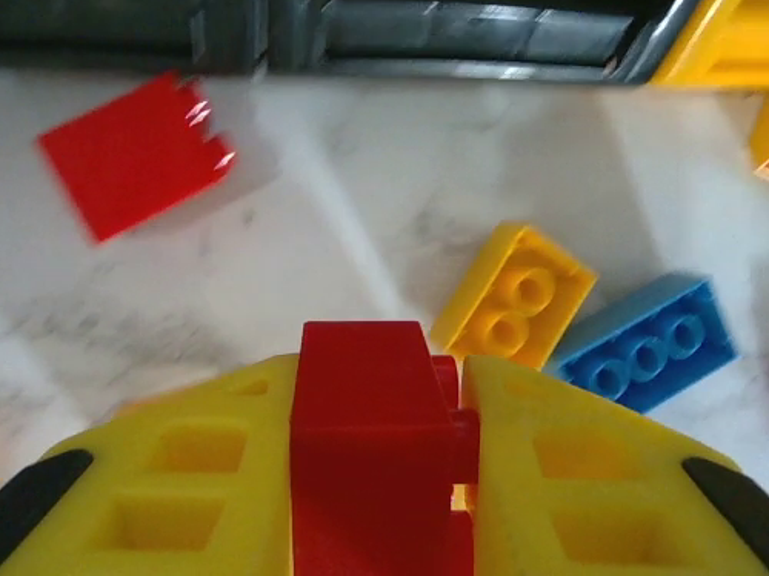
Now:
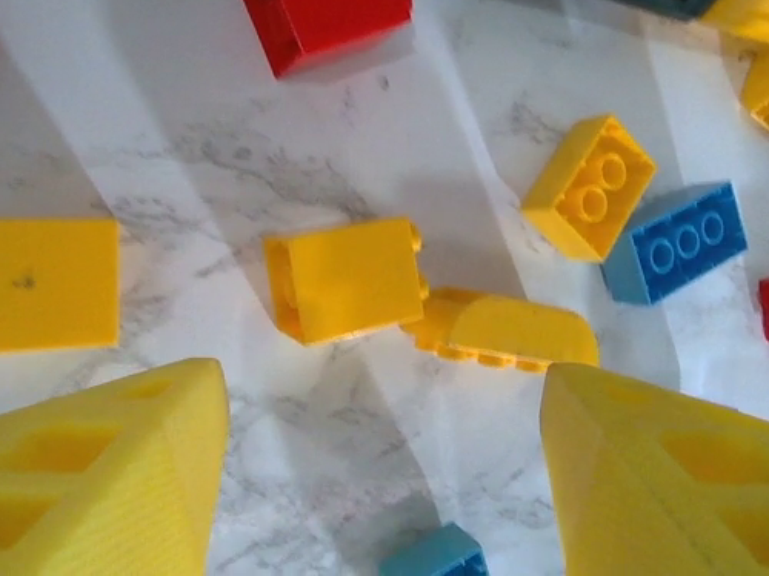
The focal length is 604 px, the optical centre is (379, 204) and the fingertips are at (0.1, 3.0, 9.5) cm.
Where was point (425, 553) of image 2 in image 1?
out of view
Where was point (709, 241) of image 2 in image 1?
[680, 355]
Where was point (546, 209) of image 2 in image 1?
[442, 347]
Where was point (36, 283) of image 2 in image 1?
out of view
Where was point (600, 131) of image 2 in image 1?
[512, 246]
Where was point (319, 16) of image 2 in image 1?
[113, 191]
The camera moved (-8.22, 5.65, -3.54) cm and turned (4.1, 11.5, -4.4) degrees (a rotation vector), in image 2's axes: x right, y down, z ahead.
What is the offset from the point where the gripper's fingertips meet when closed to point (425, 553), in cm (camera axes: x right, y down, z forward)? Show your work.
Same point in image 1: out of view, so can't triangulate
Estimated depth ≈ 20.4 cm
Right of the camera = (x − centre x) × depth / focal length = (425 − 379) × 20.4 / 604 = 1.6 cm
Down from the camera = (y − centre y) × depth / focal length = (553 − 204) × 20.4 / 604 = 11.8 cm
Offset = (right, down, depth) − fingertips = (1.6, 11.8, 20.4) − (0.1, 3.0, 9.5) = (1.5, 8.8, 10.9) cm
Between the fingers? no
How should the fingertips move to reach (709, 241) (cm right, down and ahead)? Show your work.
Same point in image 1: (680, 355)
Lens distortion: small
Without the rotation = (680, 355) rotated by (-4.1, -11.5, 4.4) degrees = (532, 406)
Shift in x = 532 − 709 = -177 px
Pixels from centre = 532 − 379 = 153 px
Depth = (focal length × move right − pixels from centre × move ahead) / shift = (604 × (-8.22) − 153 × (-3.54)) / (-177) = (-4964.88 − (-541.62)) / (-177) = -4423.26 / (-177) = 25.0 cm
Right of the camera ≈ 13.8 cm
Down from the camera ≈ 1.6 cm
Offset = (right, down, depth) − fingertips = (13.8, 1.6, 25.0) − (0.1, 3.0, 9.5) = (13.7, -1.4, 15.5) cm
Between the fingers? no
